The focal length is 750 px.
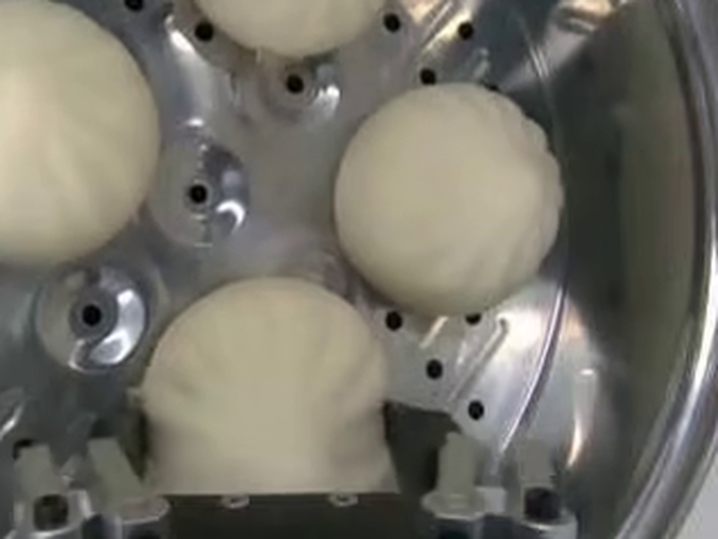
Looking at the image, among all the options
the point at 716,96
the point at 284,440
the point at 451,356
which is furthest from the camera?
the point at 451,356

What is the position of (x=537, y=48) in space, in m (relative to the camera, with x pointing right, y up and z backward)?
(0.062, 0.079, -0.278)

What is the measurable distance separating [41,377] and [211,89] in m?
0.10

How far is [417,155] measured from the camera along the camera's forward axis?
22.9cm

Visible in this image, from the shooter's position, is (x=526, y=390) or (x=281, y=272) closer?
(x=281, y=272)

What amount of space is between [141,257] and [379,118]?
0.284 feet

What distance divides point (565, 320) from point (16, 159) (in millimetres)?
192

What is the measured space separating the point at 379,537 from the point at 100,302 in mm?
114

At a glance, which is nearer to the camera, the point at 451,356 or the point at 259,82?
the point at 259,82

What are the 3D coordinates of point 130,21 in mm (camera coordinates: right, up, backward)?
(-73, 79, -229)

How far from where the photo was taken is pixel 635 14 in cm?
25.3

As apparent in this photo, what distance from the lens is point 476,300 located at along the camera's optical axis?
23.9 centimetres

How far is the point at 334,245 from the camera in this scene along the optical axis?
251 mm

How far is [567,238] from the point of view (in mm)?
277

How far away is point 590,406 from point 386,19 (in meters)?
0.15

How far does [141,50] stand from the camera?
0.23 m

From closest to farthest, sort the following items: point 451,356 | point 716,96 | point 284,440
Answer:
point 284,440 < point 716,96 < point 451,356

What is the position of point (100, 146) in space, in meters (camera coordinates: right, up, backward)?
(-0.067, 0.032, -0.185)

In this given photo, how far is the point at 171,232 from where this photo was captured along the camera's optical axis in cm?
23.0

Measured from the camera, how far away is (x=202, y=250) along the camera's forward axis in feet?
0.77

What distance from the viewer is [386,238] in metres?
0.23

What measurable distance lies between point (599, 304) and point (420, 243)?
2.95 inches
